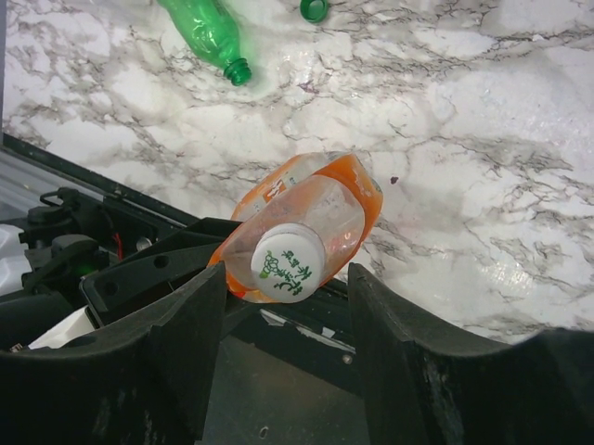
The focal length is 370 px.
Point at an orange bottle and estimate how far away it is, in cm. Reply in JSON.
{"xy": [291, 245], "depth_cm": 14.3}
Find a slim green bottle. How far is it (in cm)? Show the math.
Location: (202, 22)
Edge pixels: (191, 49), (233, 19)
Span in pixels = √((233 - 191)² + (49 - 19)²) = 52 px
Real span ≈ 5.8 cm
Distance = focal length × real span / span in pixels = 370 × 5.8 / 52 = 41.3 cm
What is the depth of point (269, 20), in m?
0.426
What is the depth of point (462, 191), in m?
0.391
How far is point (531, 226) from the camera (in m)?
0.375
